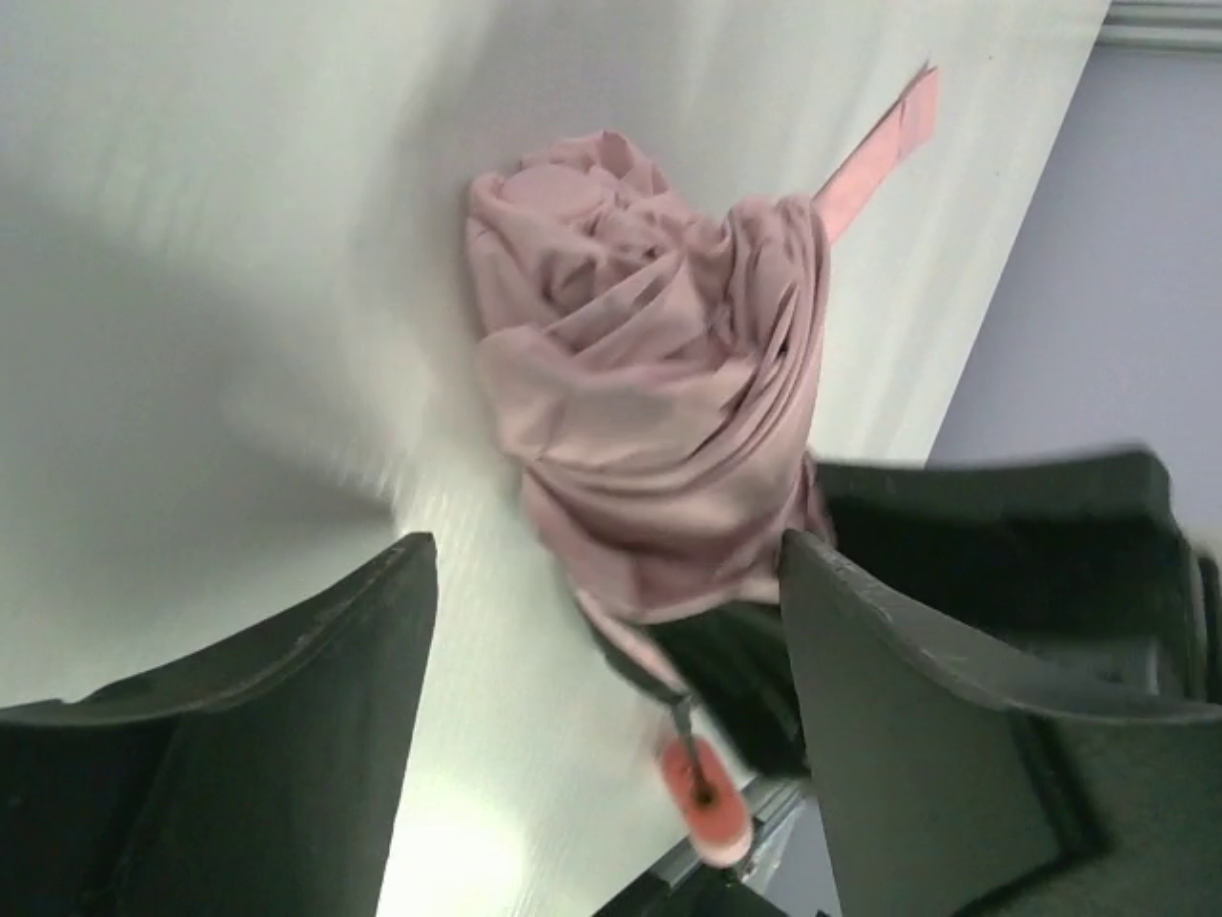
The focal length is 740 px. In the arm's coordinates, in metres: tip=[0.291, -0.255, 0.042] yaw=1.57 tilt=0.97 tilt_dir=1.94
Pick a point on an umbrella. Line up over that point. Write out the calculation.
Umbrella: at (648, 383)
Spot straight below the gripper: (550, 515)
Offset right in the picture ~ 0.010 m
Offset up in the picture ~ 0.033 m
Picture right, in the arm's axes = (cos(yaw), sin(yaw)) = (cos(1.57), sin(1.57)) = (0.001, 1.000)
Picture up, in the arm's axes = (-sin(yaw), cos(yaw)) = (-1.000, 0.001)
Move = offset right * picture right + offset up * picture up = 0.010 * (0.001, 1.000) + 0.033 * (-1.000, 0.001) = (-0.033, 0.010) m
New position = tip + move = (0.291, -0.255) + (-0.033, 0.010) = (0.258, -0.245) m
Distance to move = sqrt((-0.033)**2 + 0.010**2) = 0.034 m
Already lined up (within 0.02 m)? 0.034 >= 0.02, so no
